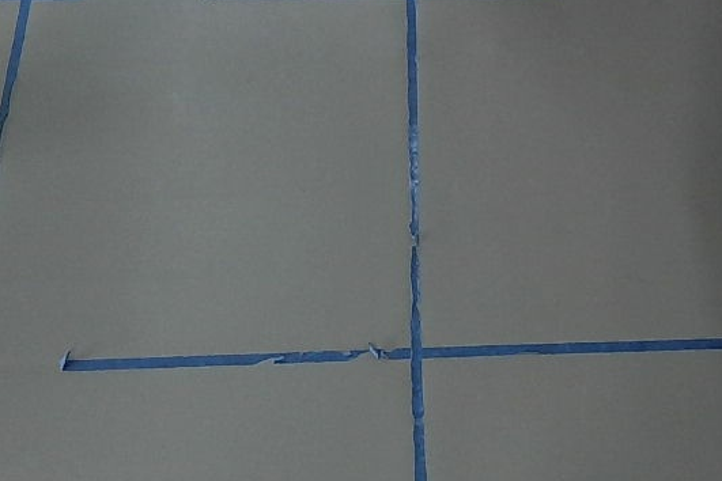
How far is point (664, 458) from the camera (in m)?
0.809
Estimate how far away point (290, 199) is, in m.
0.888
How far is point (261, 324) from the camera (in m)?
0.841
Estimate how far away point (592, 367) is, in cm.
83.3
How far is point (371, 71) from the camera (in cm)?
95.7
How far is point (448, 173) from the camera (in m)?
0.911
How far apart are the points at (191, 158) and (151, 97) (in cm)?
8.4
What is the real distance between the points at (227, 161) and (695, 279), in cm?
46.0
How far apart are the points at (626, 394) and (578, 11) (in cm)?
41.8
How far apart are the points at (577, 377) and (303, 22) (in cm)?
46.3
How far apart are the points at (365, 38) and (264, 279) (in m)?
0.279
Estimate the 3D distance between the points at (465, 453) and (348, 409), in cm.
10.8
